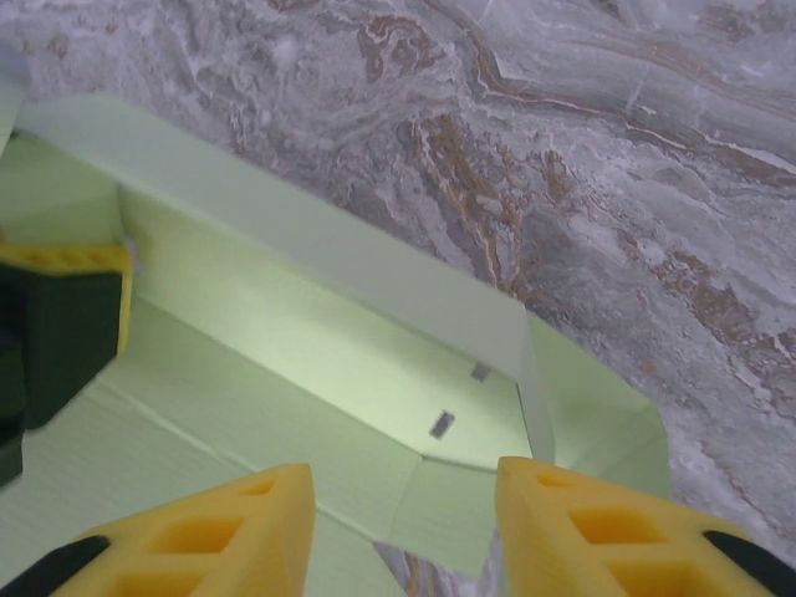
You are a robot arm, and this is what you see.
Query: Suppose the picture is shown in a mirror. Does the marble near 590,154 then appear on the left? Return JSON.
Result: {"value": "yes"}
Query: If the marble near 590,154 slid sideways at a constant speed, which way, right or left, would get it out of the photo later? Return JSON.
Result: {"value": "left"}
